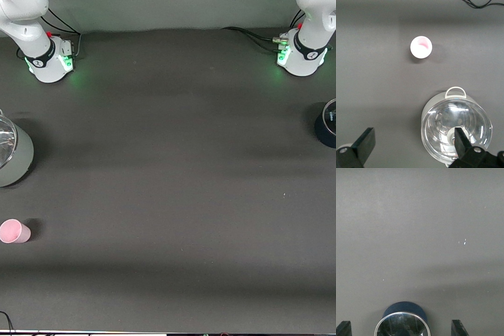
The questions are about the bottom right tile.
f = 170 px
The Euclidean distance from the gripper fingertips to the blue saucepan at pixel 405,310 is 0.360 m.
